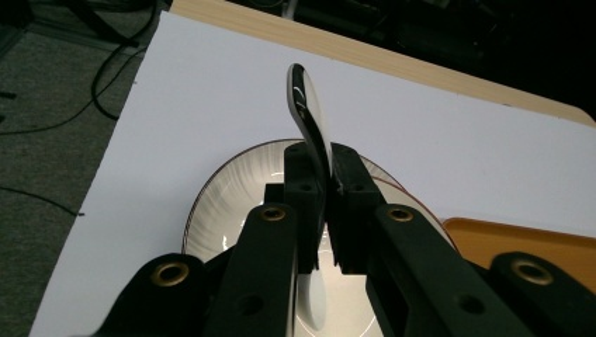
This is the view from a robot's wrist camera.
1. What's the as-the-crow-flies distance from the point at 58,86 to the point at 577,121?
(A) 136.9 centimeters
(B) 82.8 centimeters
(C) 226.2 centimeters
A
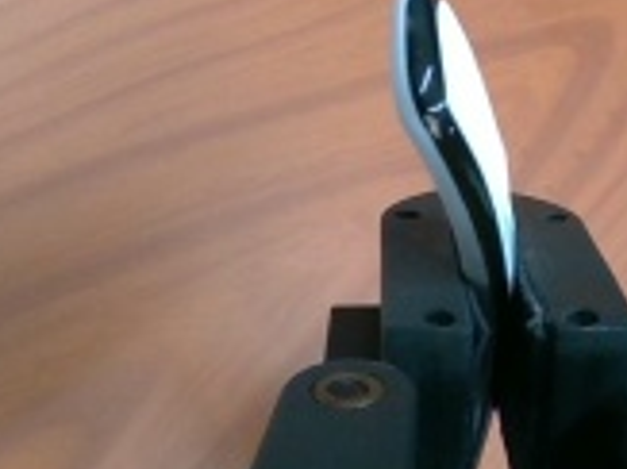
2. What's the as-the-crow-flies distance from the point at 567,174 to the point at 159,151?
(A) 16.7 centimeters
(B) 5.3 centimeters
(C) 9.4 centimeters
C
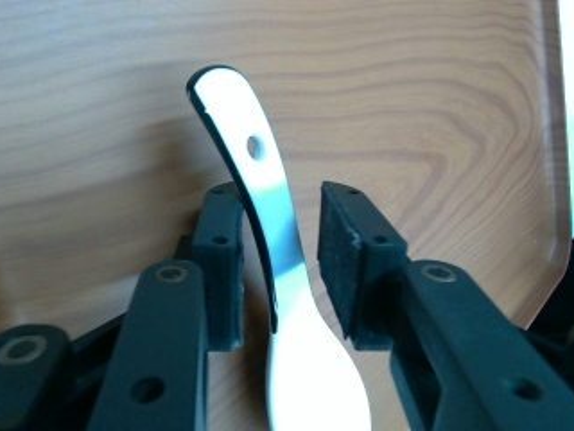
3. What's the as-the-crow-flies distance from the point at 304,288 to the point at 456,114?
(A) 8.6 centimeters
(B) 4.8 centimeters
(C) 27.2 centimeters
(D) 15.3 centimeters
D
